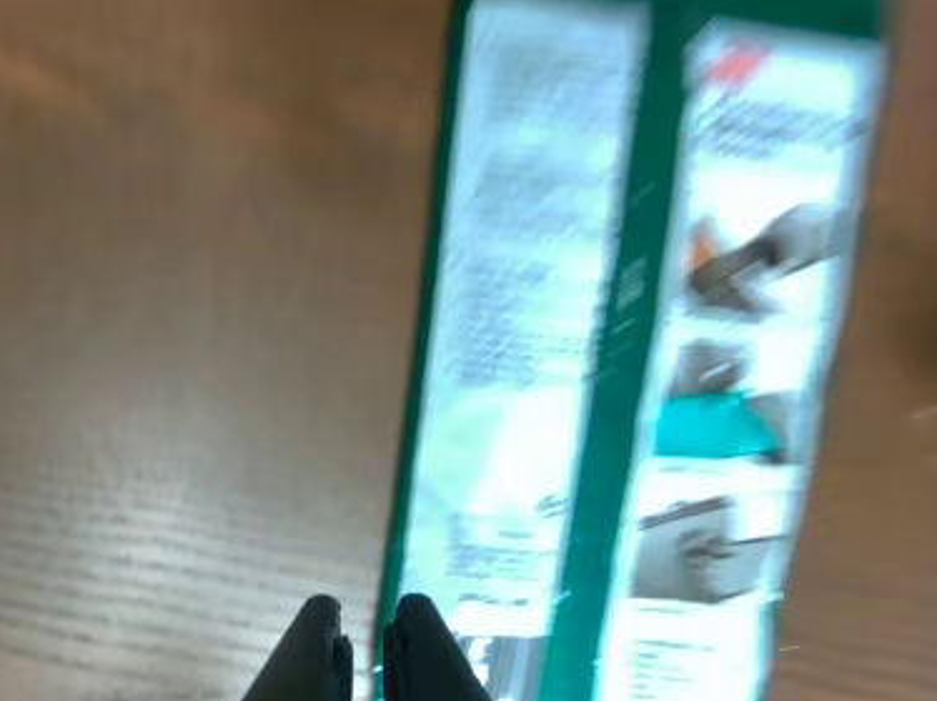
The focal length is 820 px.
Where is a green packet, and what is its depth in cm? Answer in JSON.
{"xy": [667, 56], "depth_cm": 24.0}
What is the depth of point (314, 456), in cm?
26.0
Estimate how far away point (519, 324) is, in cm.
24.4
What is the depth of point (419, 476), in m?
0.25
